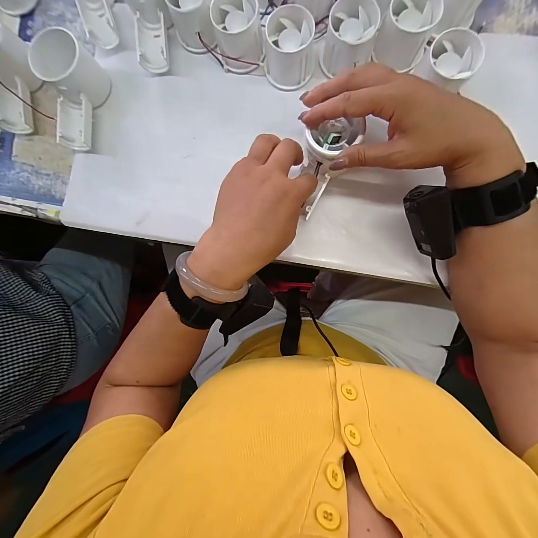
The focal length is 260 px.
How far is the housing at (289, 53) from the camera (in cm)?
29.1
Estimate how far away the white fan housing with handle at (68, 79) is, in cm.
30.9
